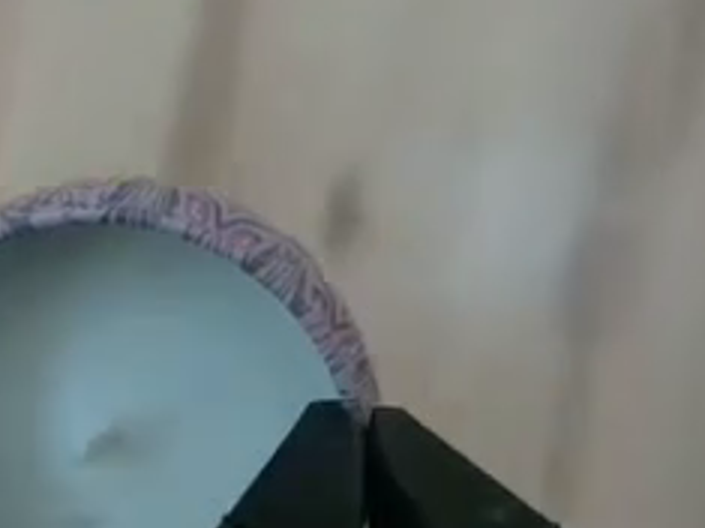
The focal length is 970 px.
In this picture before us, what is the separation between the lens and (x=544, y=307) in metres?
0.262

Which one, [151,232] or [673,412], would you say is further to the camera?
[673,412]

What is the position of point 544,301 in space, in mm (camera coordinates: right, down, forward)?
(50, 10, 262)

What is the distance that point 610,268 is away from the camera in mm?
263

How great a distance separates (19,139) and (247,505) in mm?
200

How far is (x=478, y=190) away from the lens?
10.30 inches

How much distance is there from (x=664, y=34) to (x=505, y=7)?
0.043 metres

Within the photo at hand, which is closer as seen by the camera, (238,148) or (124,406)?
(124,406)

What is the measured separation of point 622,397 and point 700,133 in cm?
7.3

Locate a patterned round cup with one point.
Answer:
(94, 451)

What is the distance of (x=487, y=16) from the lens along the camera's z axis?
0.859 ft

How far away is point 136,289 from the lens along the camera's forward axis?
0.397 feet

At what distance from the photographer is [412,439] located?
97 mm

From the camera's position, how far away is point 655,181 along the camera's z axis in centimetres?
26.4

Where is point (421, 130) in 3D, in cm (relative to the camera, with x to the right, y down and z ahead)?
(1.8, -3.5, 26.1)

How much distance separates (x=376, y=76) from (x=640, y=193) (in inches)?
3.02

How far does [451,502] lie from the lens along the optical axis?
0.081 metres
